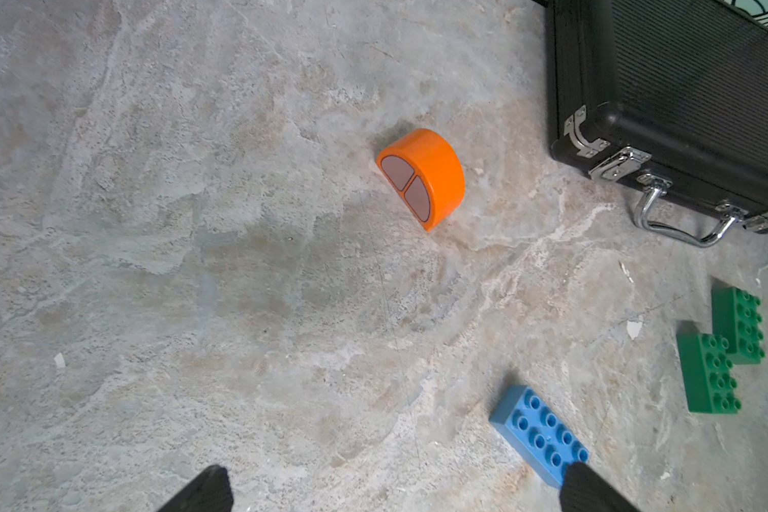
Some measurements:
Relative to where the hand is now, is the black briefcase left or right? -> right
Relative to where the hand is now, is the light blue brick left or right? -> right
How far does the TCP still need to travel forward to reach the level of the light blue brick, in cm? Number only. -> 9.5
